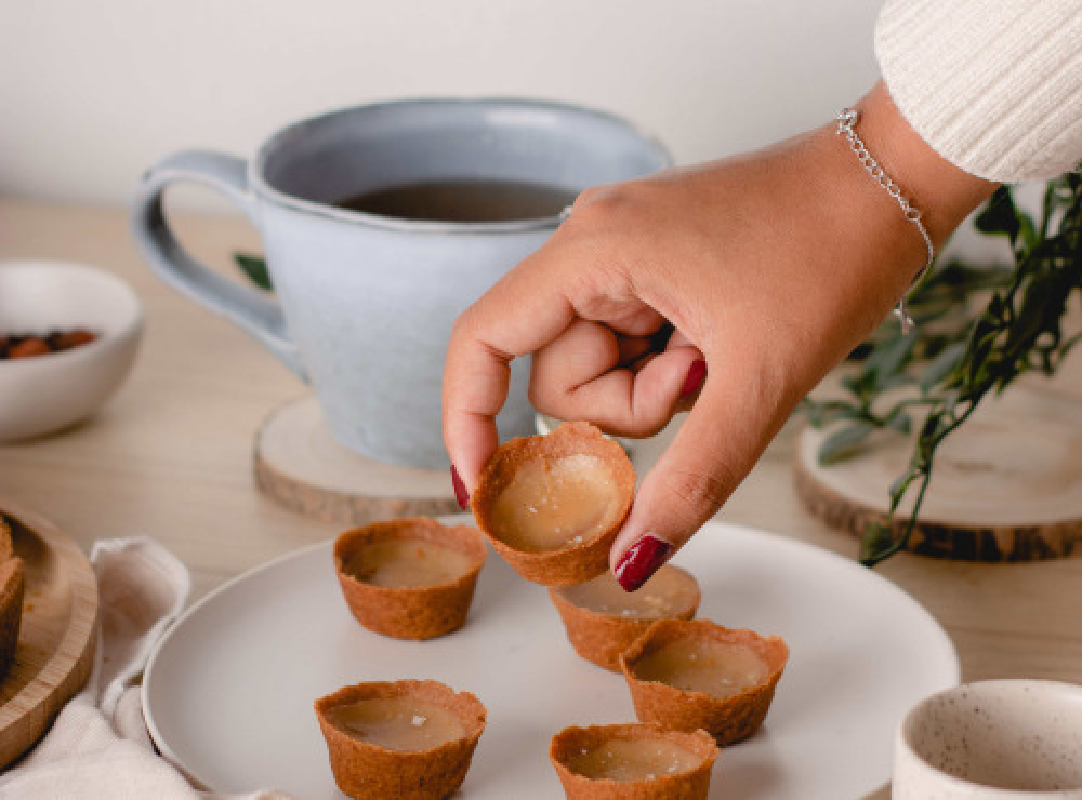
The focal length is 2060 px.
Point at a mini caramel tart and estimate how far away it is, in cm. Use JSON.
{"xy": [555, 502], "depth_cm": 50.3}
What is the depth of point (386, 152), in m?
0.66
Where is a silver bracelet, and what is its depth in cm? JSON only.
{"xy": [892, 191], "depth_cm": 48.3}
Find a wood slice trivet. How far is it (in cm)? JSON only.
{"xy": [340, 474], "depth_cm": 62.7}
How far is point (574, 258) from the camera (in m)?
0.48
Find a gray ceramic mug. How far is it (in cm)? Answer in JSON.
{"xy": [375, 260], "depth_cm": 58.2}
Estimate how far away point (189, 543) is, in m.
0.60
